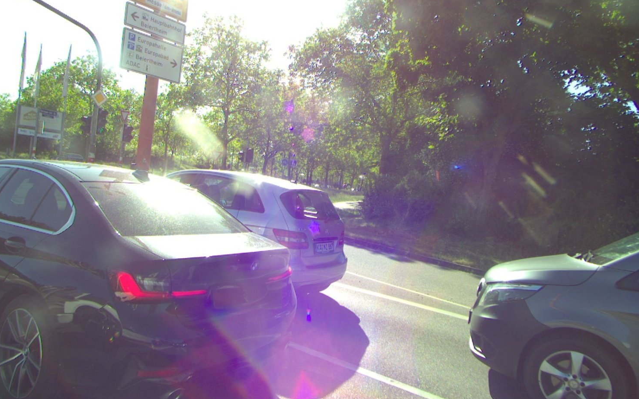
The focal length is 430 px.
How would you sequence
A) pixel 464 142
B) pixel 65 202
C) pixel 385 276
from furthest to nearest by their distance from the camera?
pixel 464 142 → pixel 385 276 → pixel 65 202

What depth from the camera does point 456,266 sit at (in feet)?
37.1

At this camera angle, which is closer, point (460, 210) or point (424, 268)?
point (424, 268)

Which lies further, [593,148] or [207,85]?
[207,85]

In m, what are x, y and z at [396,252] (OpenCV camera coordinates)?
(2.22, 1.47, 12.54)

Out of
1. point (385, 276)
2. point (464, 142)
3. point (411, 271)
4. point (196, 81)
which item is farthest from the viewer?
point (196, 81)

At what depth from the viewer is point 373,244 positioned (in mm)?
13196

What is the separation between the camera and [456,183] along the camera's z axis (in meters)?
17.3

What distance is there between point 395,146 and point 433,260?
25.0 meters

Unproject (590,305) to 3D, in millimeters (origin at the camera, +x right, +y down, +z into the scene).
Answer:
(2081, 786, 3441)

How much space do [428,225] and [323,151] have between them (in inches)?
607

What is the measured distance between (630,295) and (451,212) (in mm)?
12688

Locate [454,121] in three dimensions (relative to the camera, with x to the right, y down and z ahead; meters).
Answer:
(4.12, -2.30, 13.25)

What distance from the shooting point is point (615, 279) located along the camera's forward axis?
135 inches

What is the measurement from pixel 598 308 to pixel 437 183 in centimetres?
1352

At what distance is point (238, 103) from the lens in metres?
37.8

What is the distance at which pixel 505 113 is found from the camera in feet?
40.2

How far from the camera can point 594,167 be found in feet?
47.6

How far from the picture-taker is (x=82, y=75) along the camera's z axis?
3849cm

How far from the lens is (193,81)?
3411 centimetres

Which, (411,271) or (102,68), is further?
(102,68)

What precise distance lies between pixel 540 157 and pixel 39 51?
38.1 metres

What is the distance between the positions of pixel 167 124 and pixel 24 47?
74.0 feet
